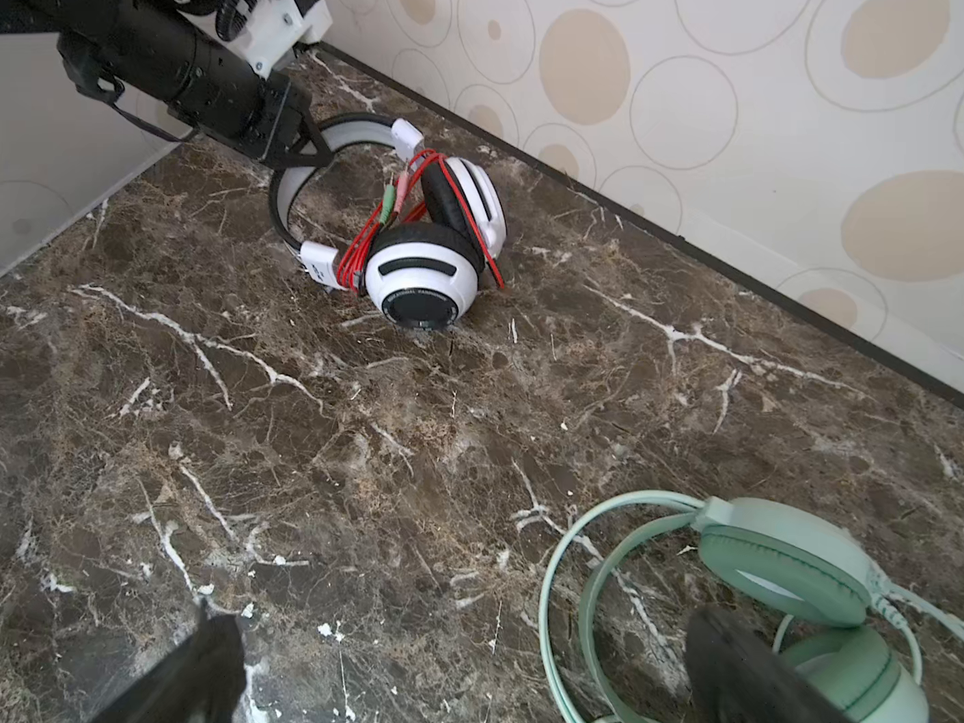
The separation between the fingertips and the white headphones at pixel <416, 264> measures 314 millimetres.
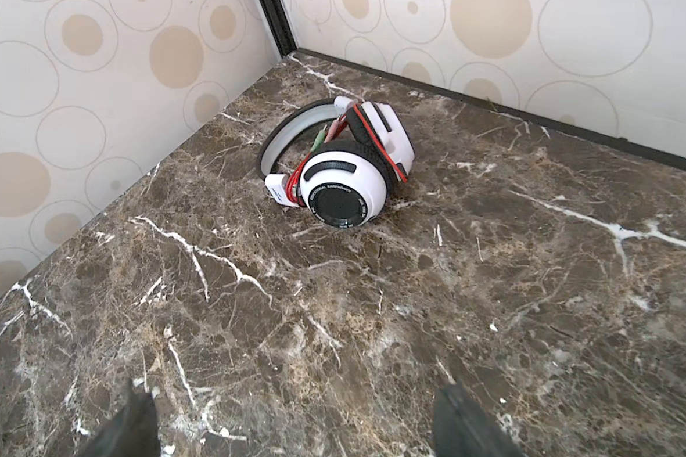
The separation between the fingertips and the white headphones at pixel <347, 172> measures 323 millimetres.
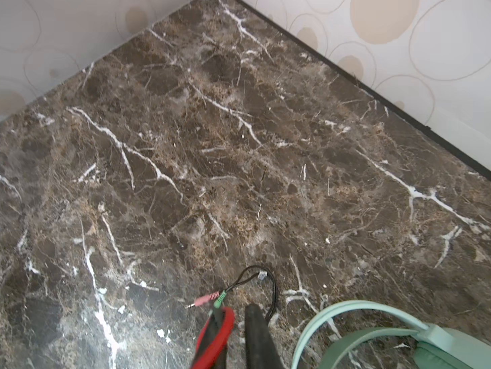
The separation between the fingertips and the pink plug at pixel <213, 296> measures 228 millimetres.
